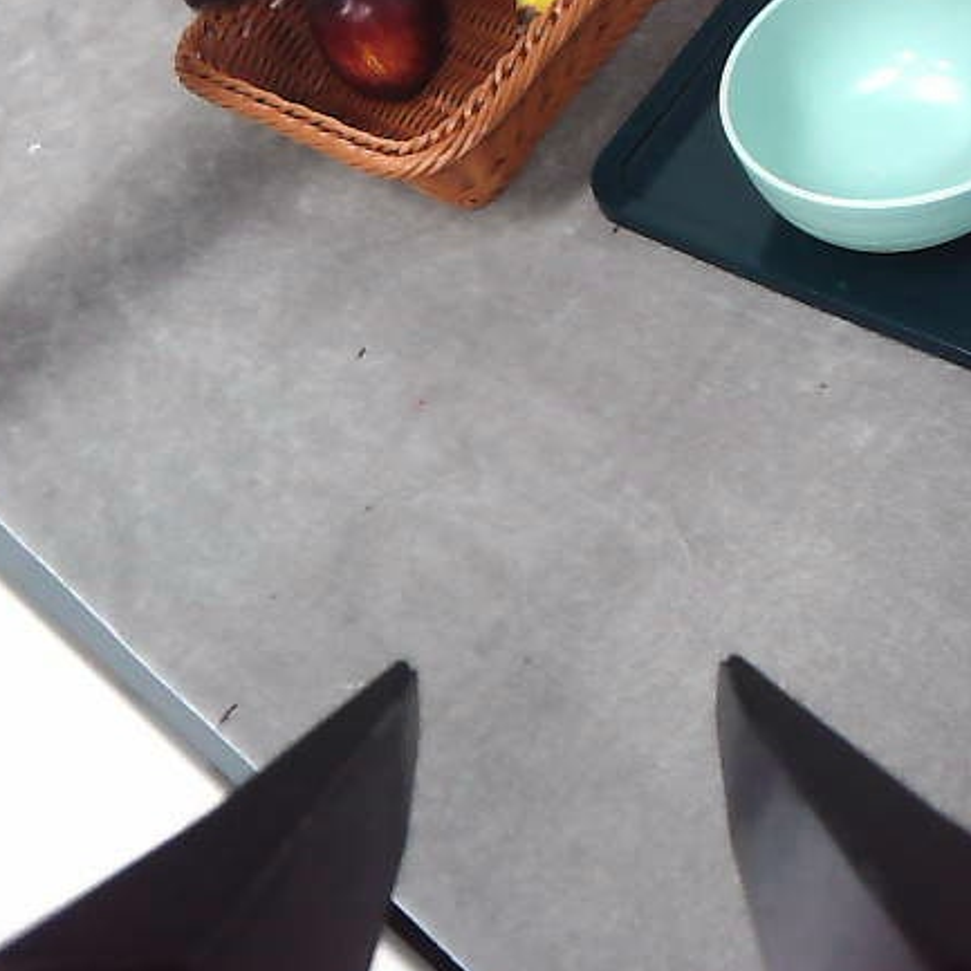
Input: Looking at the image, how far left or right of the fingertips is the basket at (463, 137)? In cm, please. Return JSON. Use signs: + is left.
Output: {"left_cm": 3.9}
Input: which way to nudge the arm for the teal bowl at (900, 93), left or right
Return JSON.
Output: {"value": "right"}
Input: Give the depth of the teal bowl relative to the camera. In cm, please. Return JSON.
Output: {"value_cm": 39.7}
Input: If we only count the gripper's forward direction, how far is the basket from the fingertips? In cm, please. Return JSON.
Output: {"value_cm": 30.3}
